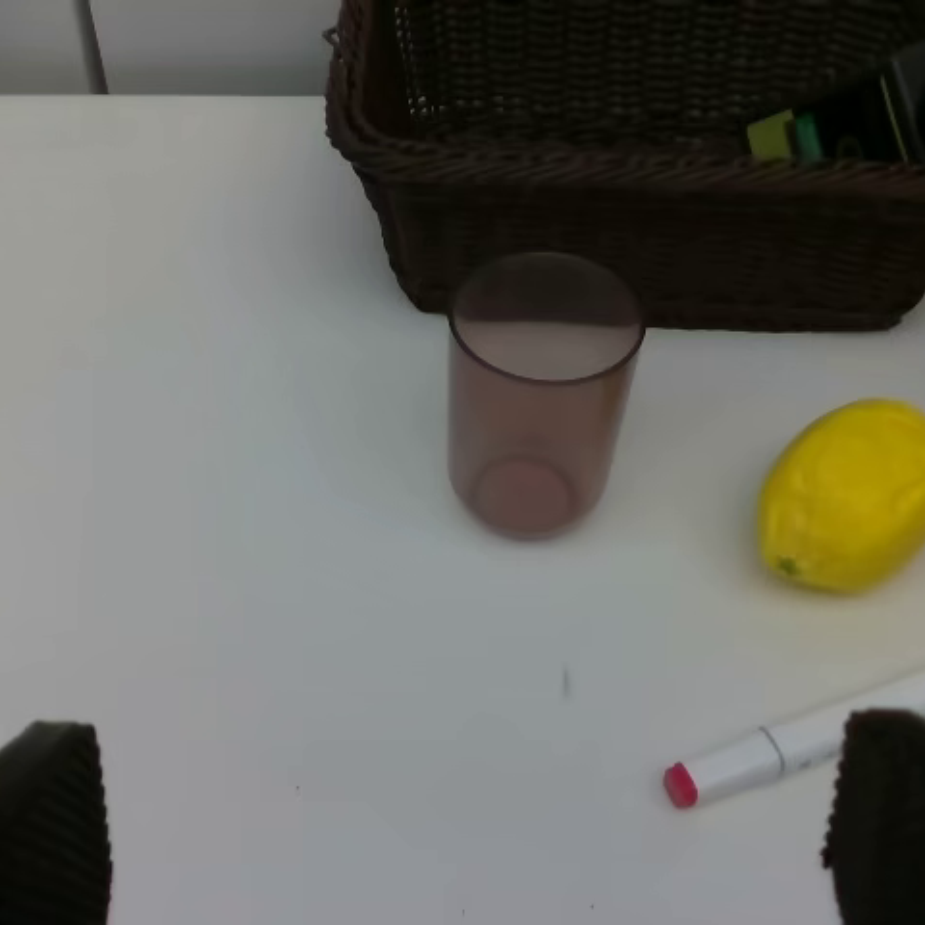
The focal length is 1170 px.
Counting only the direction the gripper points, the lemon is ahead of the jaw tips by 0.272 m.
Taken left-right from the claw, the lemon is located 0.147 m to the right.
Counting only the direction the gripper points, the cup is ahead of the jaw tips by 0.283 m.
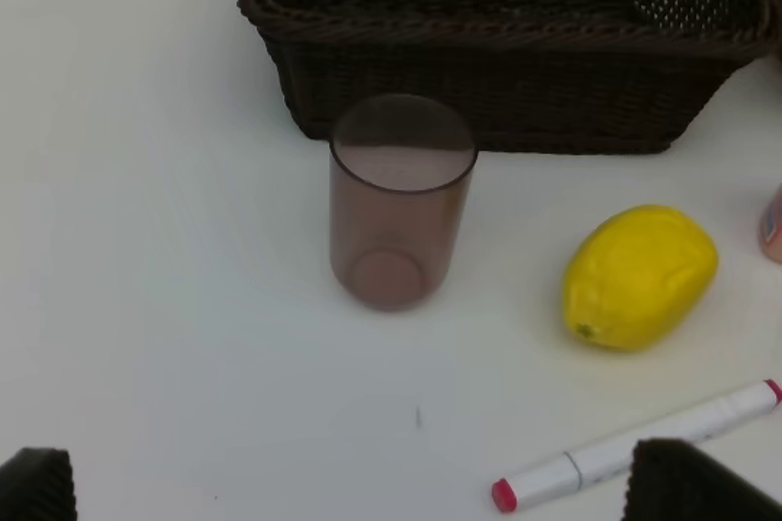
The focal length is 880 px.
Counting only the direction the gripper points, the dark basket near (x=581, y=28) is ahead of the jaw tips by 0.356 m.
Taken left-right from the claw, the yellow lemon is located 0.146 m to the right.
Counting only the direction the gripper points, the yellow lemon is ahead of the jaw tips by 0.272 m.
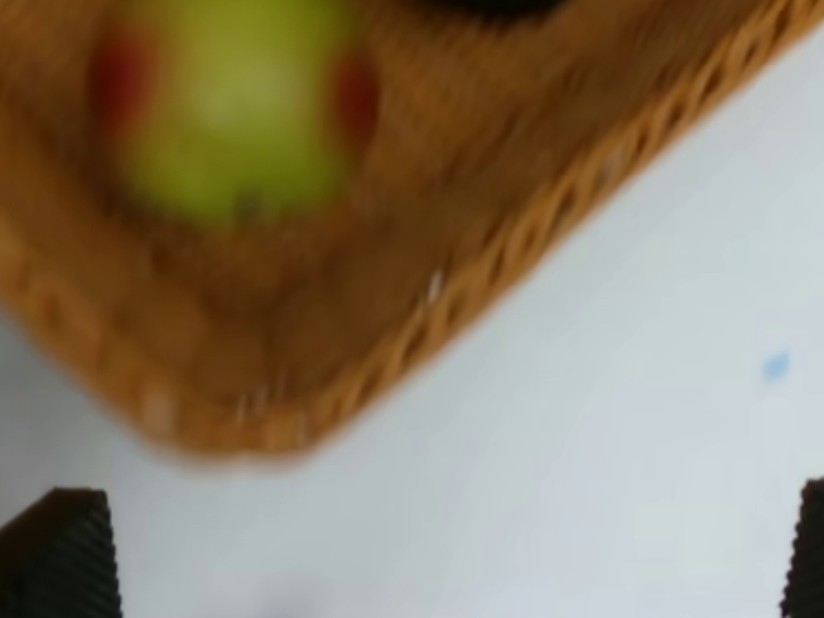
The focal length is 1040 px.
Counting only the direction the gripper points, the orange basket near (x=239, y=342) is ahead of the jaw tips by 0.129 m.
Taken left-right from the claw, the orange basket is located 0.048 m to the left.
